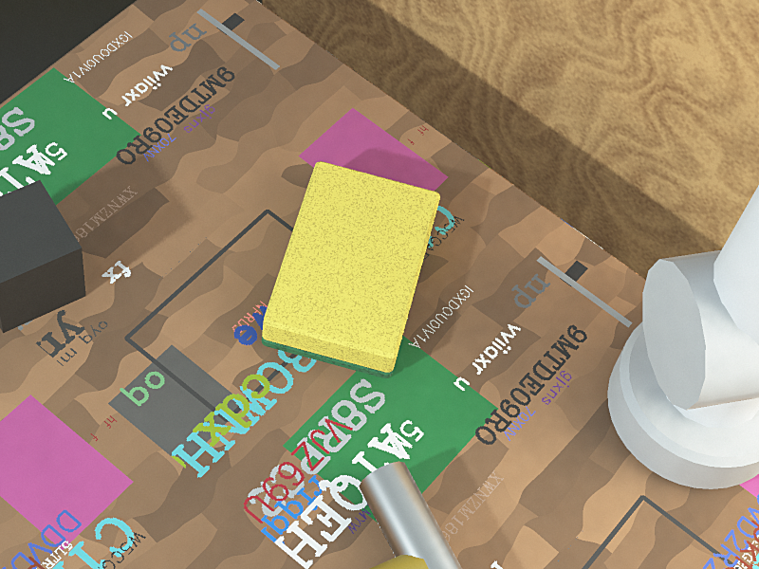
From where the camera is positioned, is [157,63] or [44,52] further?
[44,52]

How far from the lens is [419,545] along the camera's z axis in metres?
0.771

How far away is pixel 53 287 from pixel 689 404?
0.335m

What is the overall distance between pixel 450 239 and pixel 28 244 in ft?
0.786

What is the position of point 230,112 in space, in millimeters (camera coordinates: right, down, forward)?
(-89, -102, 930)

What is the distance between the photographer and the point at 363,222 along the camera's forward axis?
868mm

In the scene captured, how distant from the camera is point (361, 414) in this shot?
0.834 m

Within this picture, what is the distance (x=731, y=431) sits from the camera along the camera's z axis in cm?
81.5

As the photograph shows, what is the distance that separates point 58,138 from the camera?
0.906 meters

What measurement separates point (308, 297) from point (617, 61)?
24.4 centimetres

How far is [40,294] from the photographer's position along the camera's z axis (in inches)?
32.50

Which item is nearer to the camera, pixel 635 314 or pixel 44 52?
pixel 635 314

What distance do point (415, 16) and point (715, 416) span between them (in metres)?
0.365

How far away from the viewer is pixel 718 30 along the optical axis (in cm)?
86.0

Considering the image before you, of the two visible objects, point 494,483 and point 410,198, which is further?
point 410,198

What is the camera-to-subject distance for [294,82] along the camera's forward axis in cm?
94.7

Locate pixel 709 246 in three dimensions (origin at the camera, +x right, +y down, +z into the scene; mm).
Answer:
(207, -24, 984)
